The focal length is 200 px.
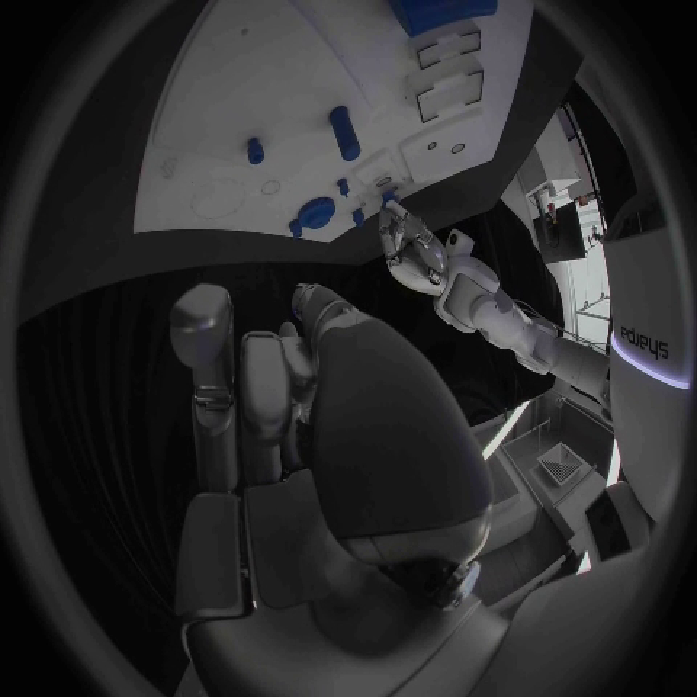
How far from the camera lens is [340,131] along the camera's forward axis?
117mm

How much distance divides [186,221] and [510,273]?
1612mm

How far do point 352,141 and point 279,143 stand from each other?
0.210 feet

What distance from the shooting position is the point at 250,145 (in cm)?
11.2

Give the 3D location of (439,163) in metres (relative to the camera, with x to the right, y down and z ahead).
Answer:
(0.150, -0.232, 0.232)

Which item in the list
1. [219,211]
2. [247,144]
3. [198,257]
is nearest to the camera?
[247,144]

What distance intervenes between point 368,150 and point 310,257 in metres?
0.363

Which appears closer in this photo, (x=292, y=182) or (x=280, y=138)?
(x=280, y=138)

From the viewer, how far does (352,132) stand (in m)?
0.117

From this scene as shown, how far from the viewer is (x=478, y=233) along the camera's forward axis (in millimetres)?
1026

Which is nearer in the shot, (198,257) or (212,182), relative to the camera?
(212,182)

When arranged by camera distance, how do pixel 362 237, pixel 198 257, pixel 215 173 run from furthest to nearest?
pixel 362 237, pixel 198 257, pixel 215 173

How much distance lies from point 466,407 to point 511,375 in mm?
382

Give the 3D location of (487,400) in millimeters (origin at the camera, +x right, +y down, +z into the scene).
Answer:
(974, 287, 1091)

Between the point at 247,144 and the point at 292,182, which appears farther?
the point at 292,182

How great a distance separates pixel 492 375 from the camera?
41.84 inches

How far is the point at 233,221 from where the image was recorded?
0.722ft

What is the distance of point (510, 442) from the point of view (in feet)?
6.297

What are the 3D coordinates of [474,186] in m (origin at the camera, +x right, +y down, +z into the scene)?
(0.311, -0.308, 0.342)

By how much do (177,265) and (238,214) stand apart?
13.8 cm

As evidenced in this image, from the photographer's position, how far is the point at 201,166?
117 mm

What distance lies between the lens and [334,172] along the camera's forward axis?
21.3 cm

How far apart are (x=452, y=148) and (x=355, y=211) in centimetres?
19.5
